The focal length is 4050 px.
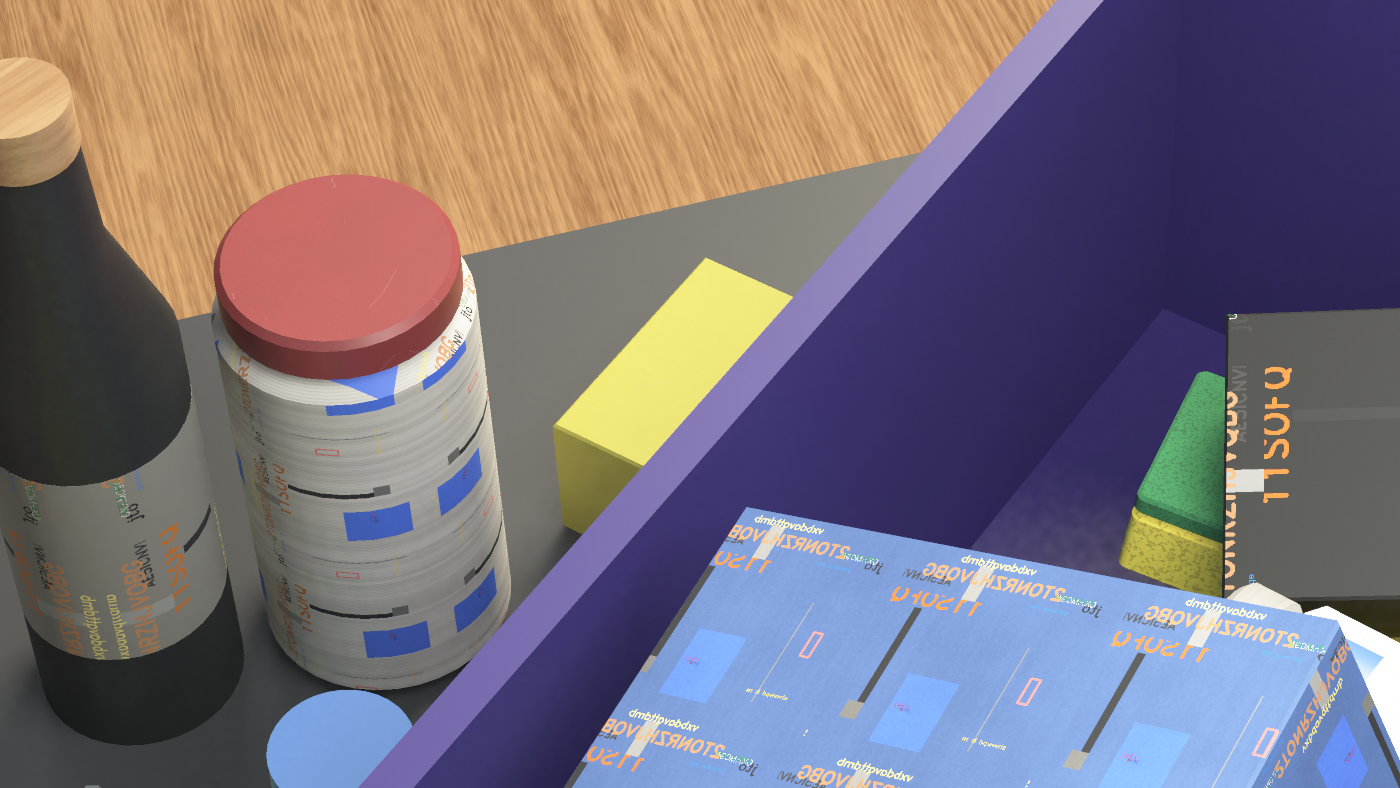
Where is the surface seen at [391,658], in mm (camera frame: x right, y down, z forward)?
(-89, 76, 1171)

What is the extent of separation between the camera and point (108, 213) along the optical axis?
2.18m

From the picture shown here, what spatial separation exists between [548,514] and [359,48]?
3.497ft

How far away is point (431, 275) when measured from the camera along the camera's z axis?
1.09 metres

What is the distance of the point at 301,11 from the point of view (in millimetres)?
2286

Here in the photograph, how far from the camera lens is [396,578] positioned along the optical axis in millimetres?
1146

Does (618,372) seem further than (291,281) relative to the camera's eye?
Yes

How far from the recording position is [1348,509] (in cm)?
104.1

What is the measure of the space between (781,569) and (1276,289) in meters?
0.32

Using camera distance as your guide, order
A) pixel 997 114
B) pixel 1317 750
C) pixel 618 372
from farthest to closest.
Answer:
1. pixel 618 372
2. pixel 997 114
3. pixel 1317 750

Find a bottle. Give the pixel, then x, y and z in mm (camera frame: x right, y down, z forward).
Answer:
[100,451], at (-161, 15, 1087)

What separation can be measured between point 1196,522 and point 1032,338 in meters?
0.13

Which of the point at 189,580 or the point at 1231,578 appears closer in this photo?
the point at 1231,578

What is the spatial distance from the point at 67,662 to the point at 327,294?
0.15 meters

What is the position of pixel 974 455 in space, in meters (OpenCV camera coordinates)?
(0.080, 0.018, 1.184)

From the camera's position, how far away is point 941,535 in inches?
46.73

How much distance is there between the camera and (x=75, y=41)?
2277mm

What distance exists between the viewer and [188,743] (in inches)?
46.43
